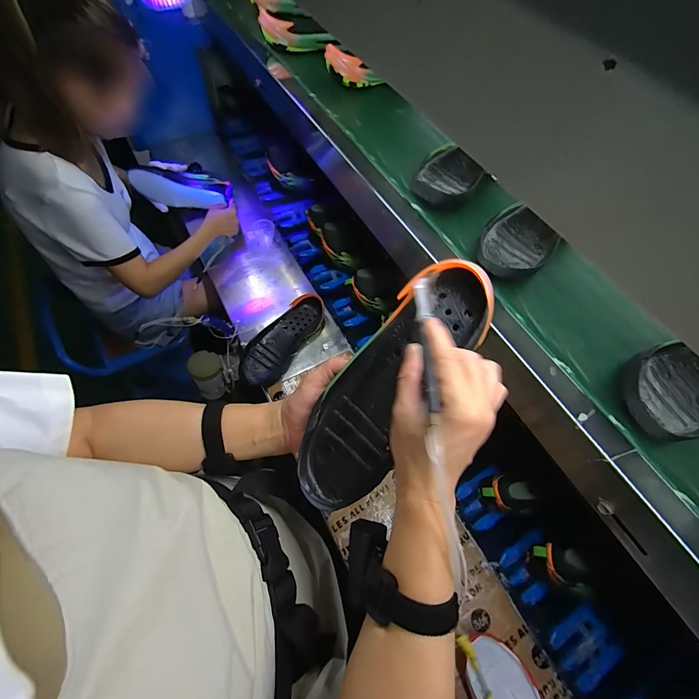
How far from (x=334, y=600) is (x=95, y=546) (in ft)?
0.992

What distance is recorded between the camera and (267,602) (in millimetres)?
302

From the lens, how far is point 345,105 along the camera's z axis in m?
0.653

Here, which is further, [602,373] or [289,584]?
[602,373]

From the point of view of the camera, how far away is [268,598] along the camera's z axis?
306 mm

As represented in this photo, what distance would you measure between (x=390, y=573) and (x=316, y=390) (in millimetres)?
181

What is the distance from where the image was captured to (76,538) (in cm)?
18.4

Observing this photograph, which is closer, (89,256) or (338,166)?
(89,256)

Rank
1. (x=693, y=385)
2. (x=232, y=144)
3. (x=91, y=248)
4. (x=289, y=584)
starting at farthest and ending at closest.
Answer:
(x=232, y=144) > (x=91, y=248) > (x=693, y=385) > (x=289, y=584)

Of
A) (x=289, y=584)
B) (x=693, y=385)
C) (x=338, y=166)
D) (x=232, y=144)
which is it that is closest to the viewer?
(x=289, y=584)

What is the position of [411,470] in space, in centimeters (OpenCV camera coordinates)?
(4.9, 9.6, 27.1)

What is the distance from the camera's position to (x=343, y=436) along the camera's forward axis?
0.369 metres

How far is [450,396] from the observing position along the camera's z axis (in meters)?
0.262

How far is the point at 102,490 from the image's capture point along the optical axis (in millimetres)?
229

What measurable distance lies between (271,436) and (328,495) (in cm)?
9.5

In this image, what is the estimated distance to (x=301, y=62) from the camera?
0.711 metres

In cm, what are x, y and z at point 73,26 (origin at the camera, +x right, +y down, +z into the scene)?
(-44.8, -52.5, 55.2)

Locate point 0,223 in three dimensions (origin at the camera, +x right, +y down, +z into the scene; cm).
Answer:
(-173.6, -62.7, 169.2)

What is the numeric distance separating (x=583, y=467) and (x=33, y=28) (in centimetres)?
118.4

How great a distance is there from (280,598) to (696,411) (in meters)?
0.474

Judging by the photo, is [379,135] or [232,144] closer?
[379,135]

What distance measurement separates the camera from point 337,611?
38.5 centimetres

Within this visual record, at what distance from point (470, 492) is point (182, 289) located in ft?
2.975
